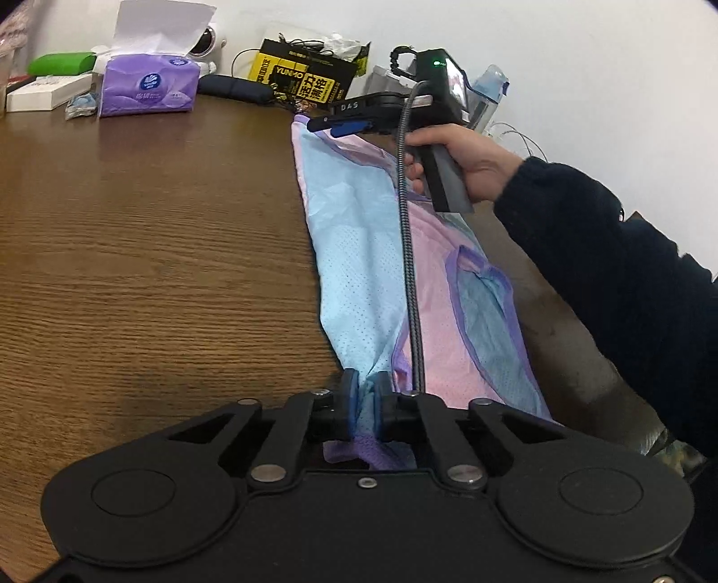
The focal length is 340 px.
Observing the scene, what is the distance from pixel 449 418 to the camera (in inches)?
3.33

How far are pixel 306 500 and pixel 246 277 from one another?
0.173m

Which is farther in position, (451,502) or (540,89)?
(540,89)

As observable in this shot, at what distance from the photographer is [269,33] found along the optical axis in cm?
49.4

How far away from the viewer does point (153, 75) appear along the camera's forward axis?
289 mm

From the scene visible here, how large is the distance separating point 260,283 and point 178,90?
34.3 cm

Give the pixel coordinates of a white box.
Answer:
(48, 93)

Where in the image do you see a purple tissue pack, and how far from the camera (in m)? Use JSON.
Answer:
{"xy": [146, 86], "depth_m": 0.293}

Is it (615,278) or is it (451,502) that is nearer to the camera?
(451,502)

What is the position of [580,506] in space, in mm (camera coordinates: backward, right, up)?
(-43, 39, -39)

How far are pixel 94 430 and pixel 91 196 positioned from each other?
194 millimetres

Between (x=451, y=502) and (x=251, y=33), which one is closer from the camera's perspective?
(x=451, y=502)

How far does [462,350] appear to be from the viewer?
0.710 ft

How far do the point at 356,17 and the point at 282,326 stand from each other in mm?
678

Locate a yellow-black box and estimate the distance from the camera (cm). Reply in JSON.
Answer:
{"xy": [309, 72], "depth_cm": 52.4}

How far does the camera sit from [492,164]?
0.296 meters

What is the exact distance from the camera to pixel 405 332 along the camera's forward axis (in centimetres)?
20.8

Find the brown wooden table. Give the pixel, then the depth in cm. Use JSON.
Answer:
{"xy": [147, 251], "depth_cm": 18.3}

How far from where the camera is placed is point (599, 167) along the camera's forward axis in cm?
88.2

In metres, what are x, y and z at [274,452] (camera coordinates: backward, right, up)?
(-0.066, -0.020, -0.035)

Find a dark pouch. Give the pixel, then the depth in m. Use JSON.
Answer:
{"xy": [235, 87], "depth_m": 0.460}

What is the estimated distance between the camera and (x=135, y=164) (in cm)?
24.2
